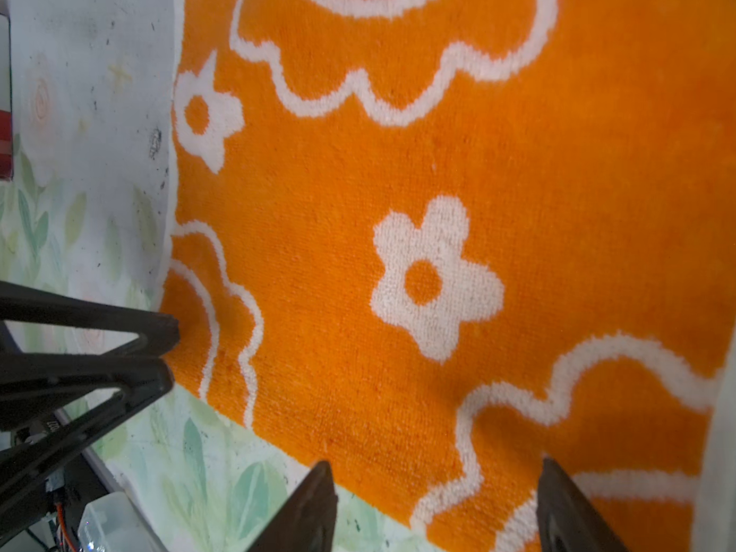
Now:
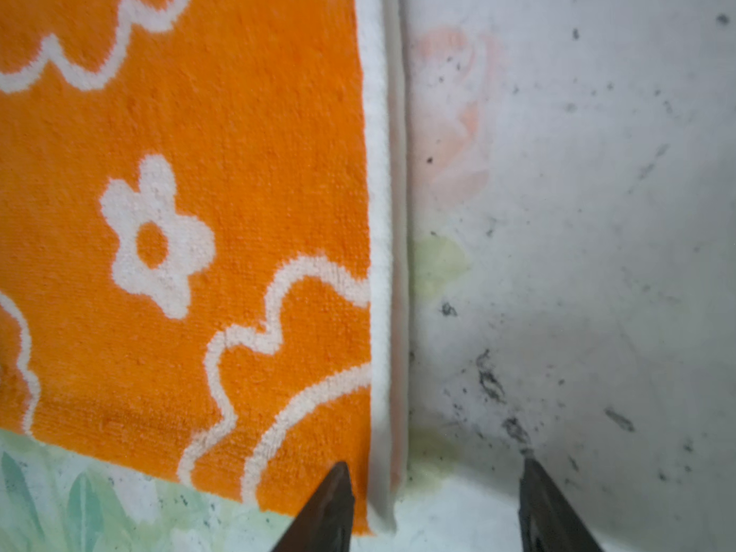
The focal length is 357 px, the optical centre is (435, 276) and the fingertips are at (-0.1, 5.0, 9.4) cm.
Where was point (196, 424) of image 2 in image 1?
[430, 473]
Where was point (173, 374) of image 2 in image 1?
[415, 412]
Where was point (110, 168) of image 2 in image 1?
[394, 201]
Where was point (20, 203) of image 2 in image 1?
[286, 214]
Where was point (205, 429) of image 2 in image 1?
[442, 483]
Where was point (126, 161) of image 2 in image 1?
[414, 197]
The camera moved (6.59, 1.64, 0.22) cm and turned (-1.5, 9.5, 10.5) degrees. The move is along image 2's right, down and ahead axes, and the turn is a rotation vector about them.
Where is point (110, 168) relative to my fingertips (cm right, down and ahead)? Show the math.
Match in image 1: (394, 201)
Lens distortion: small
With the camera's turn undone = (394, 201) rotated by (1.5, -9.5, -10.5) degrees = (318, 203)
Shift in x = 318 - 110 = 208 px
Pixels from centre = 318 - 435 = -117 px
Depth = (focal length × move right - pixels from centre × move ahead) / shift = (357 × 6.59 - (-117) × 0.22) / 208 = (2352.63 - (-25.74)) / 208 = 2378.37 / 208 = 11.4 cm
Right of the camera ≈ -10.4 cm
Down from the camera ≈ -3.3 cm
Offset = (right, down, depth) - fingertips = (-10.4, -3.3, 11.4) - (-0.1, 5.0, 9.4) = (-10.3, -8.3, 2.0) cm
Would closing now pinch that exact spot? no
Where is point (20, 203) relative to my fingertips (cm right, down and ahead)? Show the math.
Match in image 1: (286, 214)
Lens distortion: small
With the camera's turn undone = (286, 214) rotated by (1.5, -9.5, -10.5) degrees = (199, 235)
Shift in x = 199 - 20 = 179 px
Pixels from centre = 199 - 435 = -236 px
Depth = (focal length × move right - pixels from centre × move ahead) / shift = (357 × 6.59 - (-236) × 0.22) / 179 = (2352.63 - (-51.92)) / 179 = 2404.55 / 179 = 13.4 cm
Right of the camera = (x - centre x) × depth / focal length = (20 - 435) × 13.4 / 357 = -15.6 cm
Down from the camera = (y - centre y) × depth / focal length = (203 - 276) × 13.4 / 357 = -2.7 cm
Offset = (right, down, depth) - fingertips = (-15.6, -2.7, 13.4) - (-0.1, 5.0, 9.4) = (-15.5, -7.7, 4.0) cm
Would closing now pinch that exact spot? no
